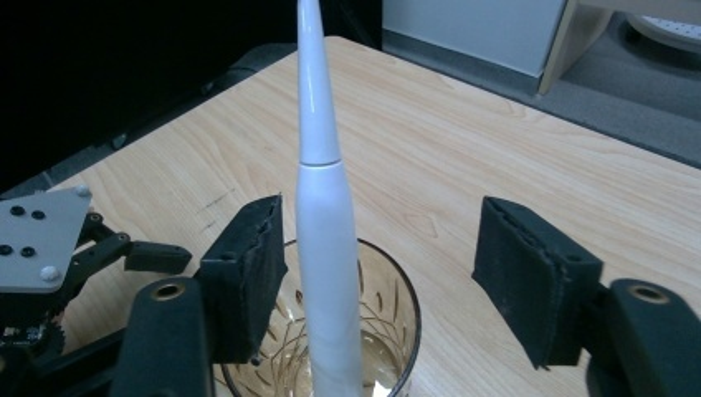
**Question:** How far away from the viewer does the surface at <433, 267> sit (inches)?
**Answer:** Around 10.1 in

**Question:** distance from camera to the tumbler @ <389, 330> (inches)?
**Answer:** Around 7.0 in

**Question:** how far is the white toothbrush @ <324, 240> from the tumbler @ <389, 330> in real life
(Unit: inches)
**Answer:** Around 2.8 in

